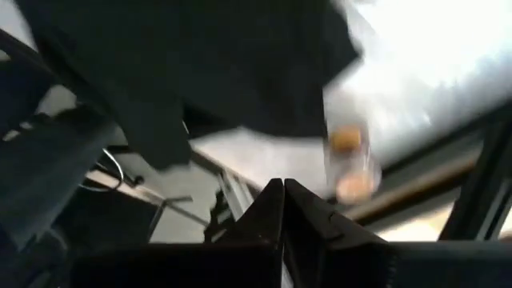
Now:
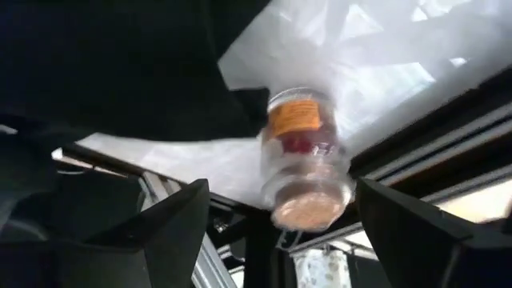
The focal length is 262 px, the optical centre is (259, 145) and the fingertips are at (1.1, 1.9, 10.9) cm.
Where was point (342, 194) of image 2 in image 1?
[375, 177]
